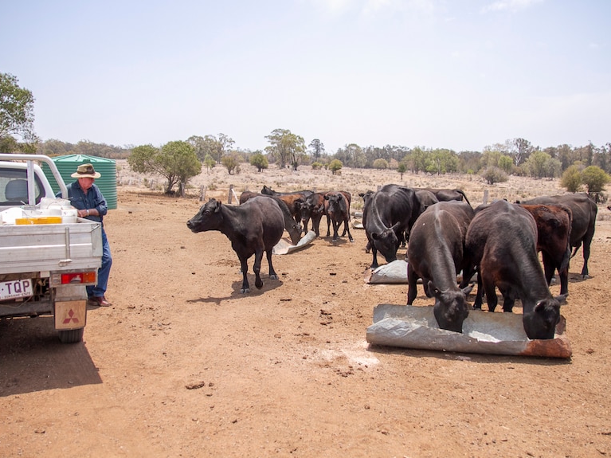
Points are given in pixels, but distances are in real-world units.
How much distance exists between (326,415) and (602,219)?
77.4 feet

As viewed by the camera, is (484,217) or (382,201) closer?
(484,217)

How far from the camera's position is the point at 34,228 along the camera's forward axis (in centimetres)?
452

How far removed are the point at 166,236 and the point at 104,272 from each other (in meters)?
7.42

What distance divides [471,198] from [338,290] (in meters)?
29.3

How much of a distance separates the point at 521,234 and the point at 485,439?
3.31 metres

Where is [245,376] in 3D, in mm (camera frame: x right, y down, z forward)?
(-650, 1609, 4916)

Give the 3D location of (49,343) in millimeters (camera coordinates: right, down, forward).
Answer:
(-3179, 1428, 5675)

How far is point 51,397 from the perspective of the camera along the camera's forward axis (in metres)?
4.43

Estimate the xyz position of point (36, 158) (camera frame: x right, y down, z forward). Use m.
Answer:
(-3.66, -0.96, 6.21)

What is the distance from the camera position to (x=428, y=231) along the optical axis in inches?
262

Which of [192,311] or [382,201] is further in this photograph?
[382,201]

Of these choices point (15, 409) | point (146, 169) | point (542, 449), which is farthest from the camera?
point (146, 169)

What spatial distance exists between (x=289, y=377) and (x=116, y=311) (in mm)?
3764

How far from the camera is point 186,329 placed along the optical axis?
6.54 m

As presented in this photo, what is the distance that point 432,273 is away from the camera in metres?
6.01

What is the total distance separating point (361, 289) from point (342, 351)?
324 centimetres

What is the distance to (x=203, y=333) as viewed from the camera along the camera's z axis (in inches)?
250

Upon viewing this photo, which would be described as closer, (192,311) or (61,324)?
(61,324)

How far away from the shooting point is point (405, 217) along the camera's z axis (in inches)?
458

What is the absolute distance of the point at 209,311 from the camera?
24.5 ft

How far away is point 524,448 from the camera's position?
3559 millimetres

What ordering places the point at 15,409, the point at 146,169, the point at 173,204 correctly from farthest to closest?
the point at 146,169
the point at 173,204
the point at 15,409
